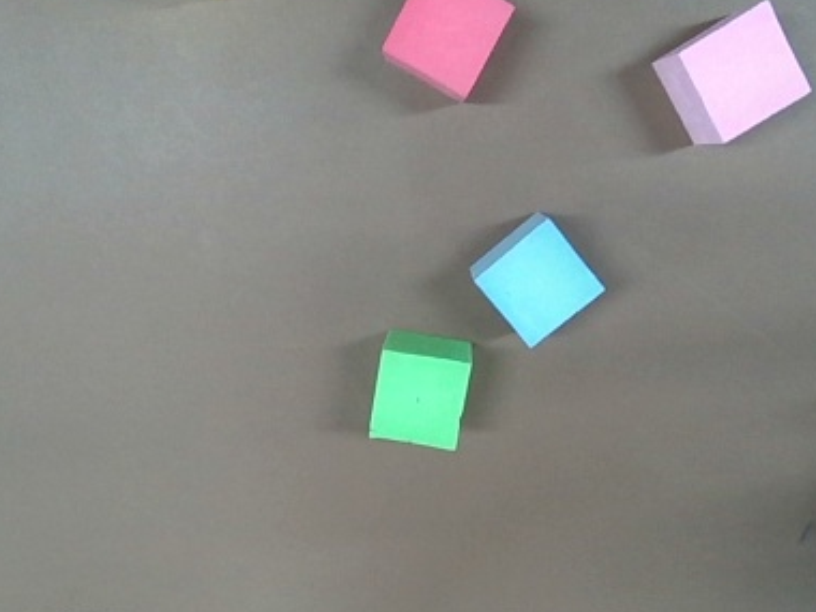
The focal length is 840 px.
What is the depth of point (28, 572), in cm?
65.8
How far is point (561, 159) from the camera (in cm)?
57.0
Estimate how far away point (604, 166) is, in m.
0.571
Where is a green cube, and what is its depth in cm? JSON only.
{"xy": [426, 368], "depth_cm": 54.5}
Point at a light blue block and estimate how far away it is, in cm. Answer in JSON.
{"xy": [535, 280], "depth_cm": 53.1}
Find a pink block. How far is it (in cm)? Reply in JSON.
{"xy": [449, 24], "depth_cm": 49.6}
